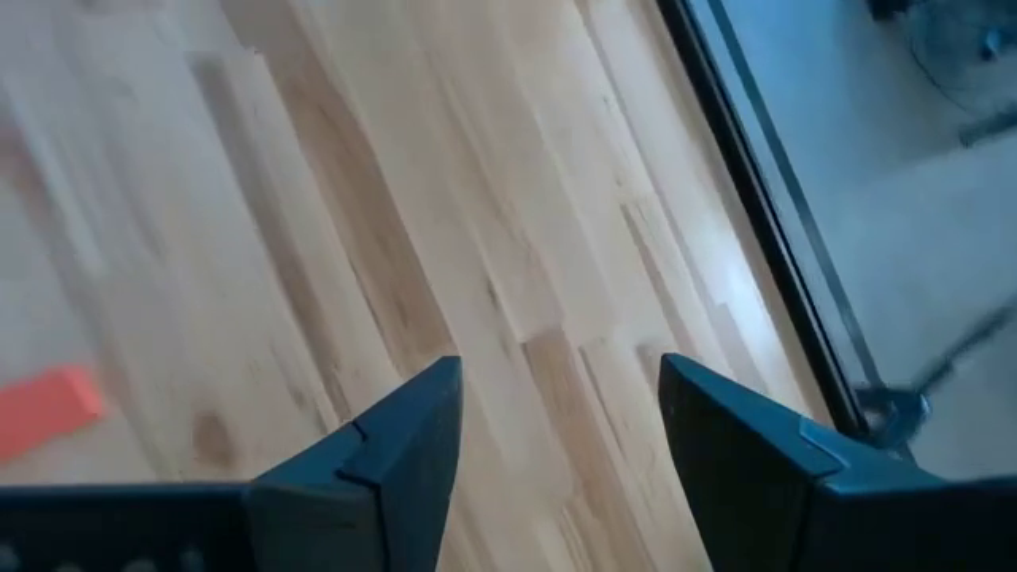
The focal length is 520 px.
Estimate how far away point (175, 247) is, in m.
0.297
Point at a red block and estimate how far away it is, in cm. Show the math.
Position in the image: (46, 409)
Edges: (28, 378), (55, 436)
Size in pixels = √((55 - 28)² + (436 - 378)²) = 64 px
Actual size ≈ 3.1 cm
Depth = focal length · actual size / size in pixels = 520 · 3.1 / 64 = 25.2 cm
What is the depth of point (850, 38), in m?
2.256
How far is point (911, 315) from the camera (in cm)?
213.2
